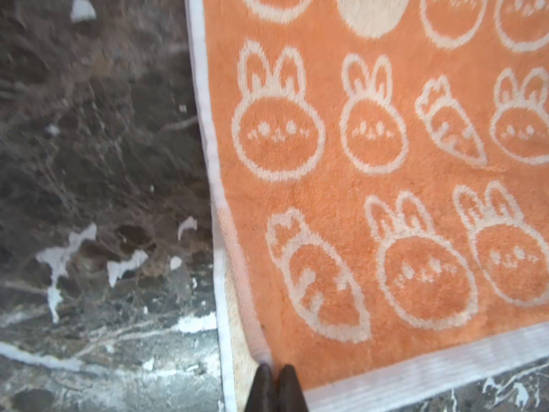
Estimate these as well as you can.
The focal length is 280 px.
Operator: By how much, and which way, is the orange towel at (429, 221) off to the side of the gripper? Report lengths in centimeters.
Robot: 9 cm right.
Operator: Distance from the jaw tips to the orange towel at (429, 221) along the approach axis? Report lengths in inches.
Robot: 3 in.
